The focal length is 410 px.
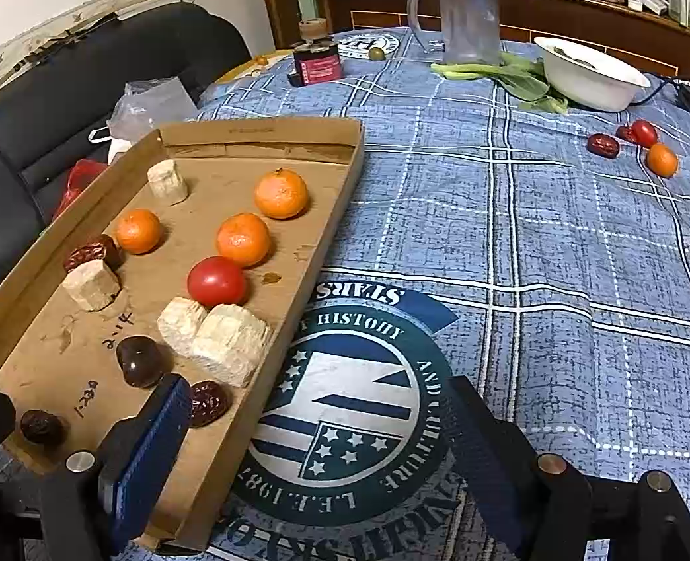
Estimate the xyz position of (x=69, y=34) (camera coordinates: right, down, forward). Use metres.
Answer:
(-0.849, -0.776, 0.879)

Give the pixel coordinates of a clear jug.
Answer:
[466,11]

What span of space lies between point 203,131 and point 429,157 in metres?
0.202

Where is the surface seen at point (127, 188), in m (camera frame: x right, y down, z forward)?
(-0.192, -0.082, 0.317)

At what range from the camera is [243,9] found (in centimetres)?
138.0

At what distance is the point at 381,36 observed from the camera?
0.598 meters

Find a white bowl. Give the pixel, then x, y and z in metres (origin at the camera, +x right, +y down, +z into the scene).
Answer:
(591, 77), at (0.269, -0.213, 0.336)

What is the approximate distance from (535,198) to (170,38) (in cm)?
122.4

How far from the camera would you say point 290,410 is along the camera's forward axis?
0.601ft

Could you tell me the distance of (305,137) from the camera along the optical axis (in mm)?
314

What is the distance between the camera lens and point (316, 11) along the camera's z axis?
4.328 feet

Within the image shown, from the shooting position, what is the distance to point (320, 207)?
0.936 ft

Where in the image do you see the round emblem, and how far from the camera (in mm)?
(353,411), 180 mm

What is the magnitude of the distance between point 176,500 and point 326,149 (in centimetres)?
26.9

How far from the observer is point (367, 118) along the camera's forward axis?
0.369m

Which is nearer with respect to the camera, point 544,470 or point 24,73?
point 544,470

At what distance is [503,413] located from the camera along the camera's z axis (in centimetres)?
16.9

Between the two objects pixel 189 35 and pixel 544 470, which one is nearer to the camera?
pixel 544 470

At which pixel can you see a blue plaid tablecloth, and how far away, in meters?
(552, 239), 0.246 meters

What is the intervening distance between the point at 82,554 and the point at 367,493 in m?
0.127

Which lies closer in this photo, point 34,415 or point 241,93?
point 34,415
